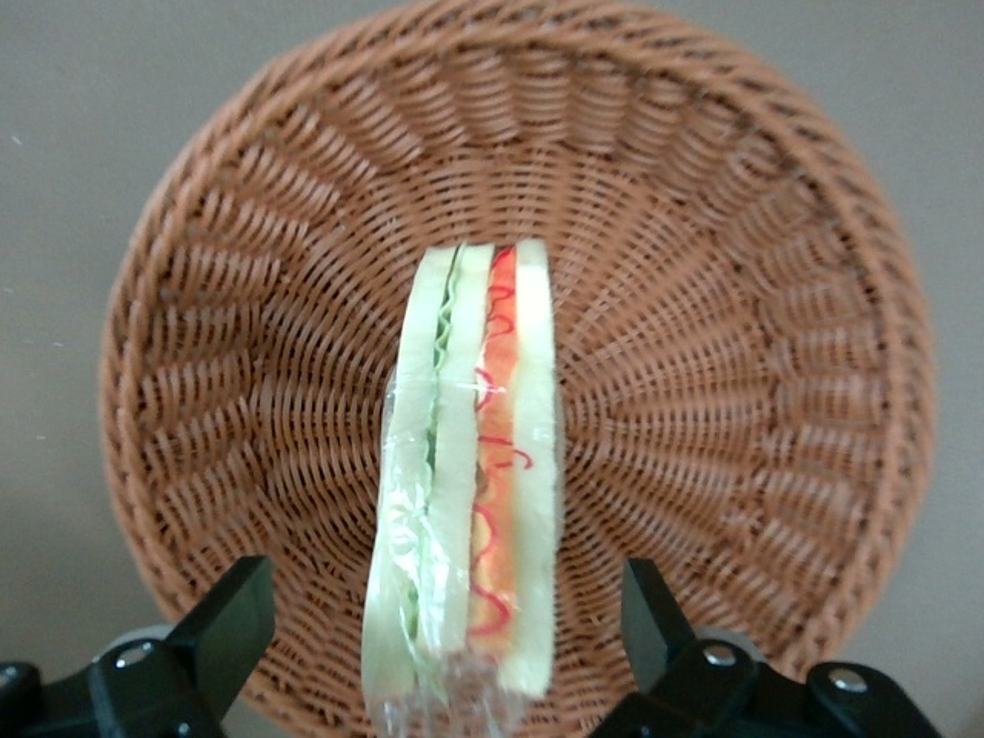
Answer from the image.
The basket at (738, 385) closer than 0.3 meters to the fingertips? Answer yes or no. yes
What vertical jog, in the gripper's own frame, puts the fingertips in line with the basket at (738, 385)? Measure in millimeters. up 34 millimeters
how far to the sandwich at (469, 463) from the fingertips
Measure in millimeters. 31 millimeters
